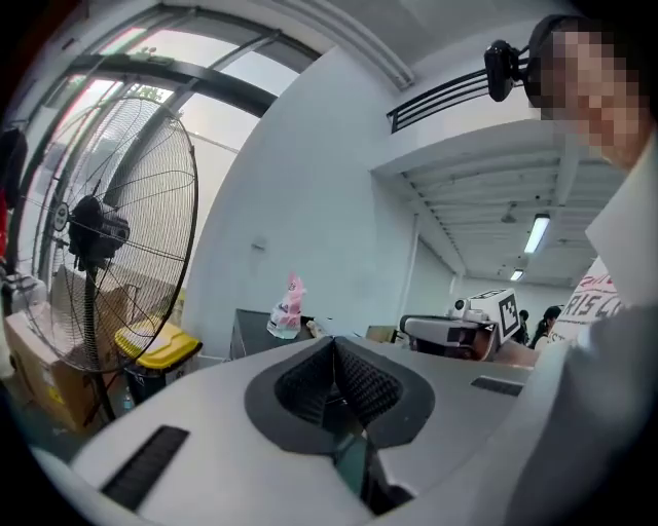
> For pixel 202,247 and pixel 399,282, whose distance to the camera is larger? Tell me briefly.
Pixel 399,282, it's more distant.
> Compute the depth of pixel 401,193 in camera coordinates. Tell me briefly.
Estimated at 1893 mm.
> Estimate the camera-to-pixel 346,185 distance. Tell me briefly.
About 1370 mm from the camera.
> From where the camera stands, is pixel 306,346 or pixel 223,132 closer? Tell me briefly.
Pixel 306,346, by the look of it.
